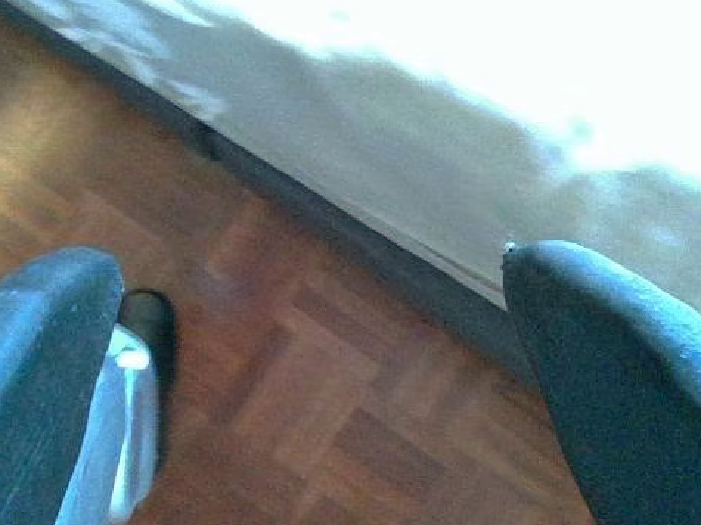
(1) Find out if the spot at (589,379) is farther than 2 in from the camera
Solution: Yes.
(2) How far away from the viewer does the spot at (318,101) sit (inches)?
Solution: Estimated at 11.5 in.
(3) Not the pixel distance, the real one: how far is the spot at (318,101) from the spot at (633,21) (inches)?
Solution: Estimated: 5.5 in.
